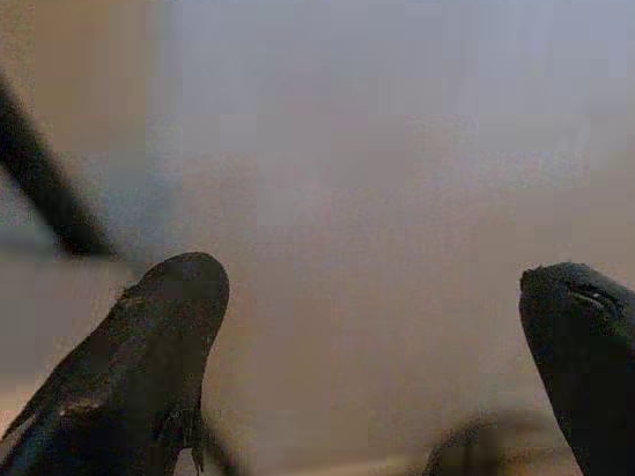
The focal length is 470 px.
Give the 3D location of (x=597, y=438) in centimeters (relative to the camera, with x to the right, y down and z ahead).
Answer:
(4.6, 3.3, 7.4)

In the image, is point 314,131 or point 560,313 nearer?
point 560,313

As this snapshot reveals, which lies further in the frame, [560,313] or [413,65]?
[413,65]

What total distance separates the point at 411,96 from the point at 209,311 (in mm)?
300

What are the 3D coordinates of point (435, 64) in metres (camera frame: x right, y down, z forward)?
(0.084, -0.124, 0.333)

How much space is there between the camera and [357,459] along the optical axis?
0.889 metres

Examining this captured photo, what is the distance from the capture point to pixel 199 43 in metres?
0.299

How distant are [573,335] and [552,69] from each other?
33.5 cm

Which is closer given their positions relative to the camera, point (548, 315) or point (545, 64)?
point (548, 315)

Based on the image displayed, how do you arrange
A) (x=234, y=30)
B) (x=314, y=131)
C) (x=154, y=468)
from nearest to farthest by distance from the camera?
(x=154, y=468), (x=234, y=30), (x=314, y=131)

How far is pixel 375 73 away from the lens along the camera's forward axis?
0.331 m

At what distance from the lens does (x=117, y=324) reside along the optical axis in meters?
0.071

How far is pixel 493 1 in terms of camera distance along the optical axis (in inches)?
12.07

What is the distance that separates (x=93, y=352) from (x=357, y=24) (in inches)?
11.40

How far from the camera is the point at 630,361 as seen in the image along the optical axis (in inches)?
2.53

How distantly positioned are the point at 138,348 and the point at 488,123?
36.7cm

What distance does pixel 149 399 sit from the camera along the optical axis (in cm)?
6.9

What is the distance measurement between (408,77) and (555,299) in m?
0.283

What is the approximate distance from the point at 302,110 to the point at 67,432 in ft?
1.022

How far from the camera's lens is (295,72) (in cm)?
32.3

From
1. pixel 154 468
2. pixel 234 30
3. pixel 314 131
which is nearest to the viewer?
pixel 154 468

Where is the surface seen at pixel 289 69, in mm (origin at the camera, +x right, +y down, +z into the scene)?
(-19, -114, 321)

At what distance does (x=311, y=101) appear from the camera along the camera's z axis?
13.42 inches
